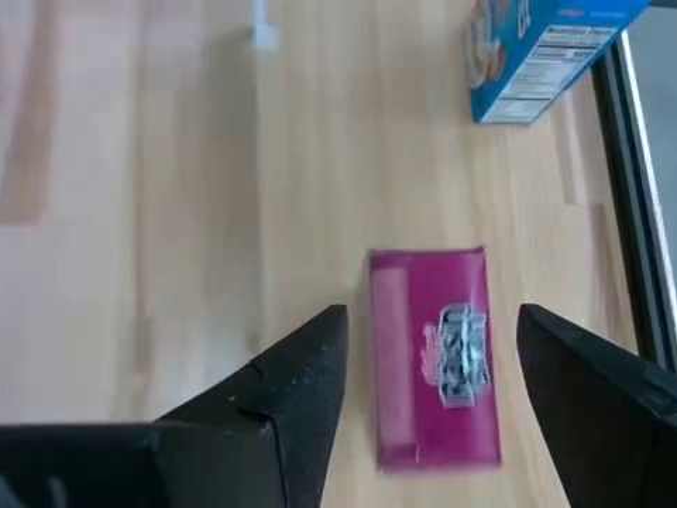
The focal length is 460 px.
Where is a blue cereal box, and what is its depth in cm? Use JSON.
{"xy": [536, 40], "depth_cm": 22.1}
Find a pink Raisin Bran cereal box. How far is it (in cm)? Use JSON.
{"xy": [429, 287], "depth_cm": 15.8}
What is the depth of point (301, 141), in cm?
28.5
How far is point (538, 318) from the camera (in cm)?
9.6
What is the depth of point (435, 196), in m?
0.293
